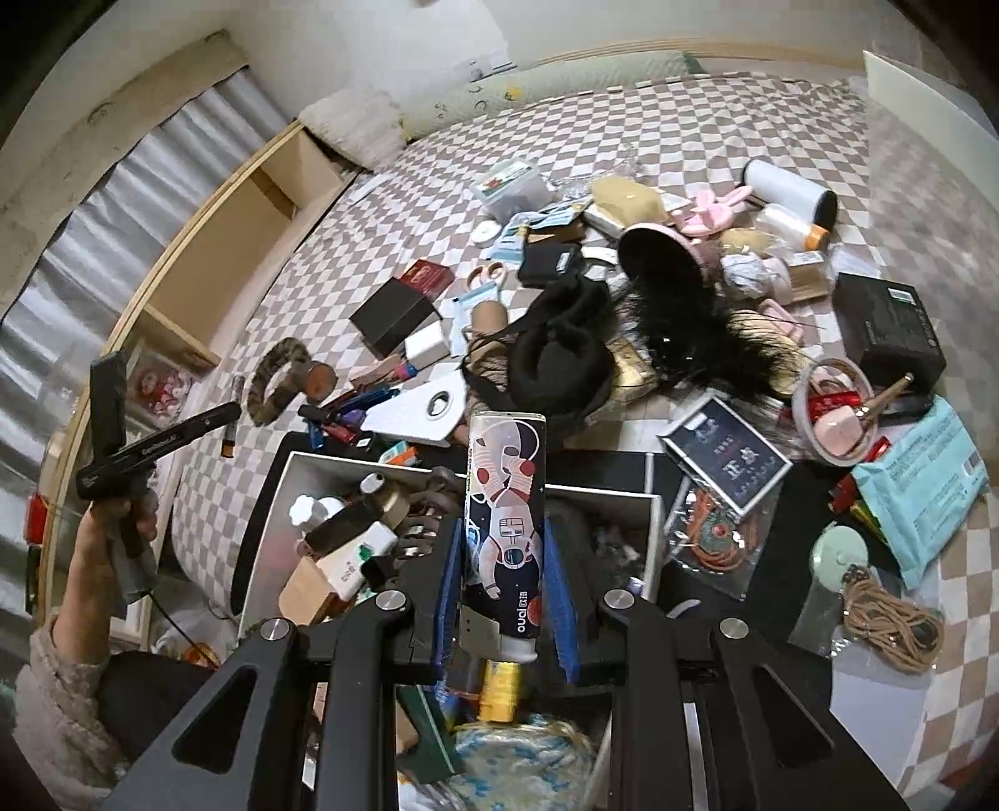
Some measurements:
Let's figure out how wide the astronaut tube is. Use a full sentence.
A grasp on the astronaut tube requires a jaw opening of about 2.2 centimeters.

